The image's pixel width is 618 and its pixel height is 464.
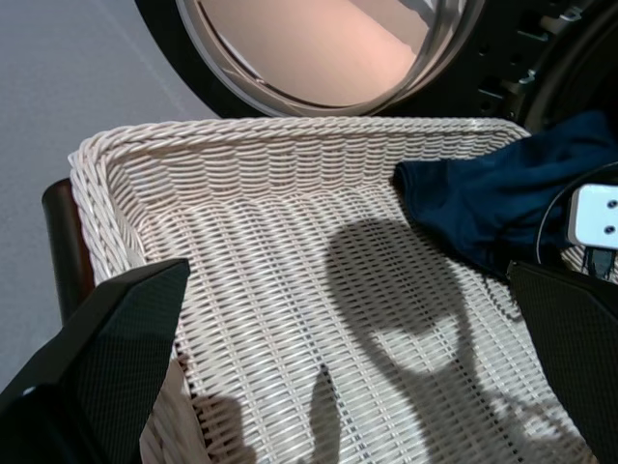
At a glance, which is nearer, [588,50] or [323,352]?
[323,352]

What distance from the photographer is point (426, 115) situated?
42.9 cm

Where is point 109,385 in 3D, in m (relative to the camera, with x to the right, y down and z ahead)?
(-0.037, 0.028, 0.070)

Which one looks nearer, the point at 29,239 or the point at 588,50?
the point at 588,50

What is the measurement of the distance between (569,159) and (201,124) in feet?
1.207

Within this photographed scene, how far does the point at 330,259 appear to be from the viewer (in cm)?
30.2

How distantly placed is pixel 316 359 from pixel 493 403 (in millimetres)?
143

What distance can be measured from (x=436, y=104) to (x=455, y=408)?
0.310 metres

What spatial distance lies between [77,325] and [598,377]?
104 mm

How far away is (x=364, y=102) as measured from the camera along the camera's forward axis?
1.364 feet

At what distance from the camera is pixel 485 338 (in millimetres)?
313

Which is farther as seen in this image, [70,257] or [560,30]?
[560,30]

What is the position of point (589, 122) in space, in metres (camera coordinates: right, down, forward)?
(0.294, -0.119, 0.389)

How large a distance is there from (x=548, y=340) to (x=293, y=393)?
0.172 metres

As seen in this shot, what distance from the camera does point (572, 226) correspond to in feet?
0.893

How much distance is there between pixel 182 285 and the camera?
0.102 metres

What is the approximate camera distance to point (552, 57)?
1.227 feet

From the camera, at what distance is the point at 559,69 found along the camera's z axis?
1.262 ft

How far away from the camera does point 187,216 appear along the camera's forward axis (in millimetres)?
277

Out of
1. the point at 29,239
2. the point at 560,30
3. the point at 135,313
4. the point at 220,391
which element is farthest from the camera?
the point at 29,239

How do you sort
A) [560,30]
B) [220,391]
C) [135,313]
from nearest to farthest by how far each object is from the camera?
[135,313] < [220,391] < [560,30]

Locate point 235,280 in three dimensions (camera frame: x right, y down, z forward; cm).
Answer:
(-4.9, 3.1, 26.2)

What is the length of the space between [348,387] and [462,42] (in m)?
0.330
